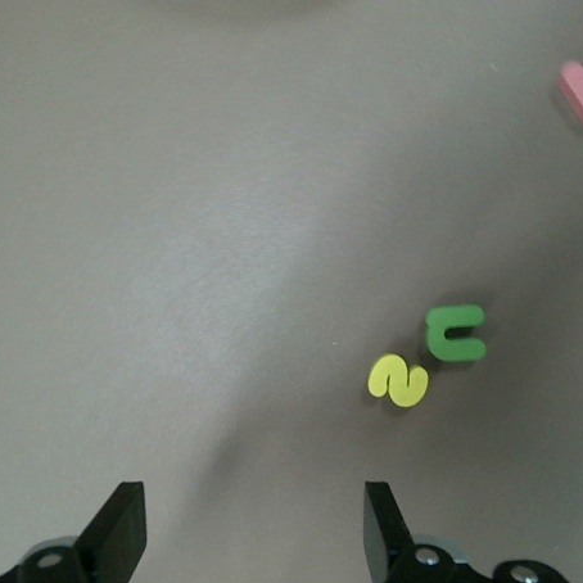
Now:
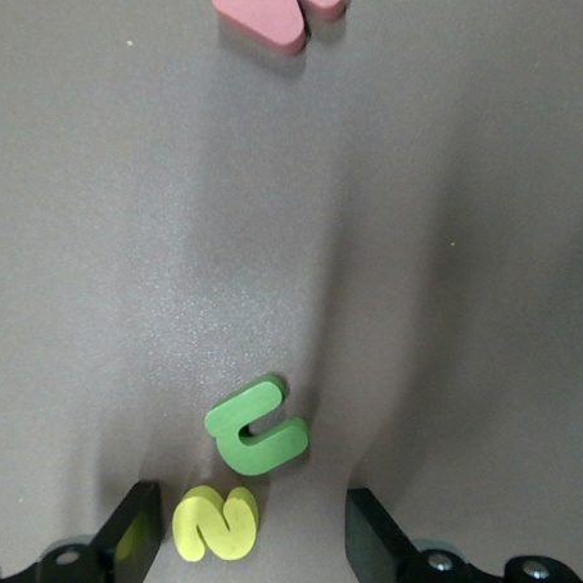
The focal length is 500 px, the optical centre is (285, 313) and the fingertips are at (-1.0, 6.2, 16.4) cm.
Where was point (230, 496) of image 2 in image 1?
[417, 366]
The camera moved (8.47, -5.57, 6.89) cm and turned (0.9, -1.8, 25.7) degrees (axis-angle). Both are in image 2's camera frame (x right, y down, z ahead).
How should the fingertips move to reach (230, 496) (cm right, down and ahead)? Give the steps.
Match in image 1: (417, 366)
Lens distortion: small
Without the rotation = (417, 366) rotated by (-0.9, 1.8, -25.7) degrees = (445, 308)
Disparity in x = 445 - 230 = 215 px
Pixels from centre = 445 - 285 = 160 px
Depth = (focal length · move right - pixels from centre · move ahead) / disparity = (500 · 8.47 - 160 · 6.89) / 215 = (4235 - 1102.4) / 215 = 3132.6 / 215 = 14.6 cm
Right of the camera = (x - centre x) · depth / focal length = (230 - 285) · 14.6 / 500 = -1.6 cm
Down from the camera = (y - centre y) · depth / focal length = (496 - 313) · 14.6 / 500 = 5.3 cm
From the fingertips = (right, down, depth) - fingertips = (-1.6, 5.3, 14.6) - (-1.0, 6.2, 16.4) = (-0.6, -0.9, -1.8) cm
If I closed now, would that point be between the fingertips? maybe
